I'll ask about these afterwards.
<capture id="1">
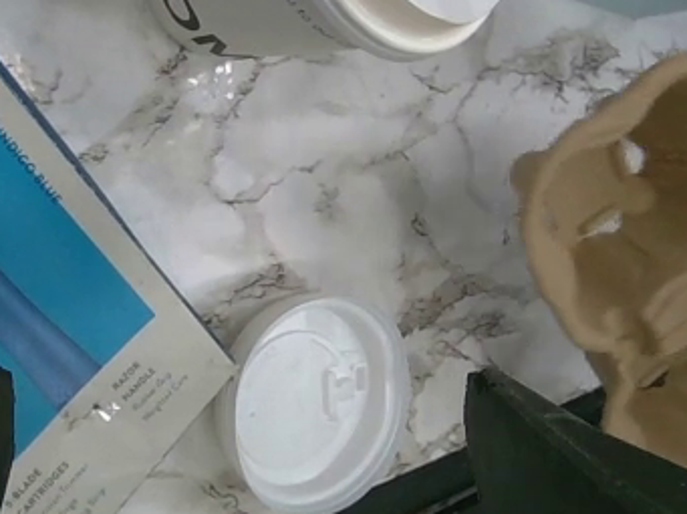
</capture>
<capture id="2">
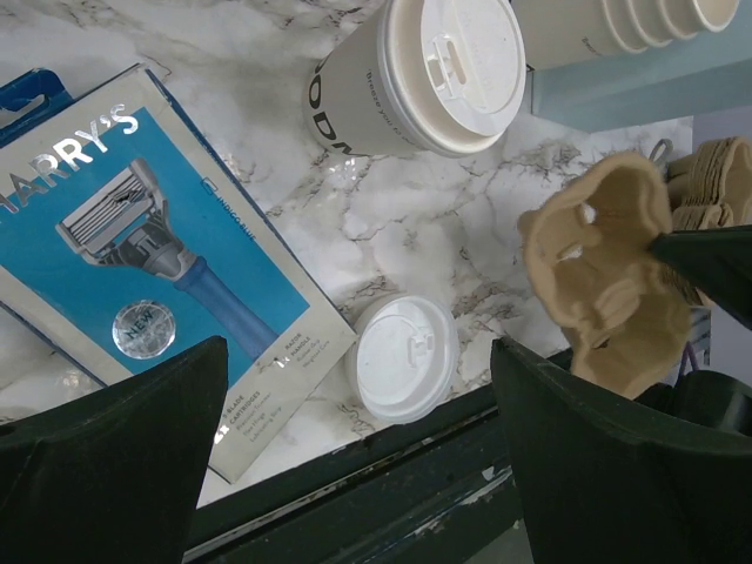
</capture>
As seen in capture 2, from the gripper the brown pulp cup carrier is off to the right.
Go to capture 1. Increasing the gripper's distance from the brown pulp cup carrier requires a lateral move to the left.
